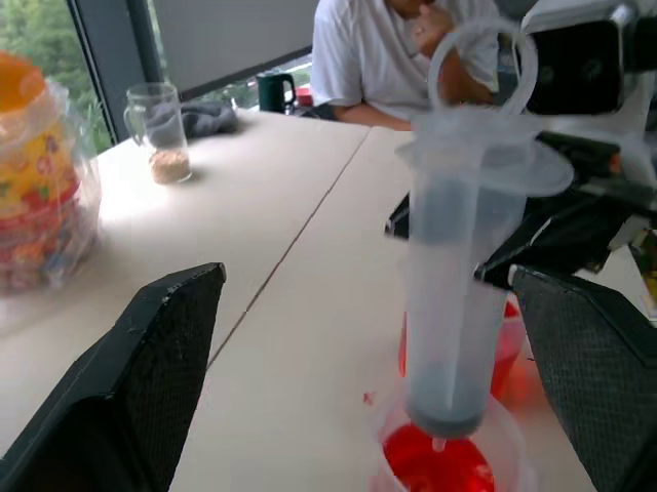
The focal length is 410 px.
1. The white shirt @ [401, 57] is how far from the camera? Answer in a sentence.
Its depth is about 94.3cm.
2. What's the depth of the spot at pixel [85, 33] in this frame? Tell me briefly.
Depth: 96.0cm.
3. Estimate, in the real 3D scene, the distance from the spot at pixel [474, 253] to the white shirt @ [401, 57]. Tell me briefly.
About 94.1cm.
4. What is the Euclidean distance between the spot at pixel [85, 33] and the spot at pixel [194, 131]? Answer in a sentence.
The distance is about 54.9cm.
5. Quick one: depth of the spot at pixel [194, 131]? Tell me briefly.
Depth: 69.1cm.
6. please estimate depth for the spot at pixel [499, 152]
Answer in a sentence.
That's 11.8cm.
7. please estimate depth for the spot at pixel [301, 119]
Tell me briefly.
Estimated at 80.9cm.
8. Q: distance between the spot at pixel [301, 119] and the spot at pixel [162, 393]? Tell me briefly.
Roughly 79.5cm.
